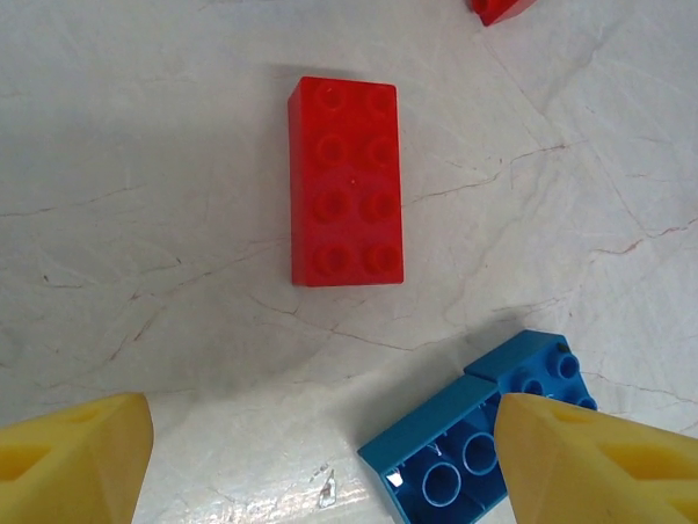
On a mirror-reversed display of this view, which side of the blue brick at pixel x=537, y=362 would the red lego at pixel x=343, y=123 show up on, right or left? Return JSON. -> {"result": "right"}
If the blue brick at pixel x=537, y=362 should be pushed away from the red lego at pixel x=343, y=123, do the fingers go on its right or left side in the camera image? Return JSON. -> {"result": "left"}
